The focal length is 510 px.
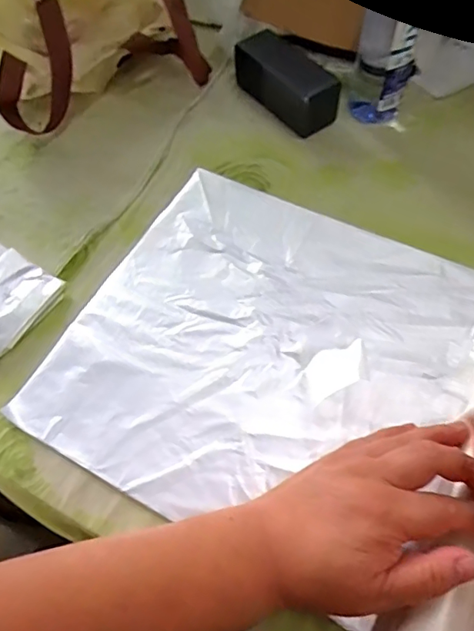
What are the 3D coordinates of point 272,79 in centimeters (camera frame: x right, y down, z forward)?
(3.8, -25.7, 56.1)

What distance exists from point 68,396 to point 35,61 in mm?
388

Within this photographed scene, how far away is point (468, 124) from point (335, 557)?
48.9 centimetres

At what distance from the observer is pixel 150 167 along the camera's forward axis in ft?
1.809

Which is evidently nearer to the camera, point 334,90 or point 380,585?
point 380,585

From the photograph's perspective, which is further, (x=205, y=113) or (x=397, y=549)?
(x=205, y=113)

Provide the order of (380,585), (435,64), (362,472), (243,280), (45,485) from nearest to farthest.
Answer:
(380,585)
(362,472)
(45,485)
(243,280)
(435,64)

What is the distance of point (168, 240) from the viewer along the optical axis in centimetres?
49.8

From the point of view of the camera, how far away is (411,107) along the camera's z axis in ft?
1.912

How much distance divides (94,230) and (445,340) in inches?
13.48

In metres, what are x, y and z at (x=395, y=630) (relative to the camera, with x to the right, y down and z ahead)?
(0.094, 0.187, 0.300)

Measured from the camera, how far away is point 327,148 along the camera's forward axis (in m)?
0.555

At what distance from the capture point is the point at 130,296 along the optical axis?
1.534 feet

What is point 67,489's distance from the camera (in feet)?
1.251

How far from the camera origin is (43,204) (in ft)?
1.743

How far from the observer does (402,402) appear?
0.398 metres

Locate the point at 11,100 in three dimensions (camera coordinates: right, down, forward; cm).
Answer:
(-24.3, -23.3, 56.0)

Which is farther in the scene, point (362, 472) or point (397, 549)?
point (362, 472)

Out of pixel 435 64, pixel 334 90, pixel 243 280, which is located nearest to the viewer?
pixel 243 280

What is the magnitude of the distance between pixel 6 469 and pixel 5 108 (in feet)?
1.298

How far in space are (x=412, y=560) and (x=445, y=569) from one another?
0.017 meters

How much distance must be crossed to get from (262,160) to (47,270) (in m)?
0.251

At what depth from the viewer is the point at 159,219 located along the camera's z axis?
51.4 cm
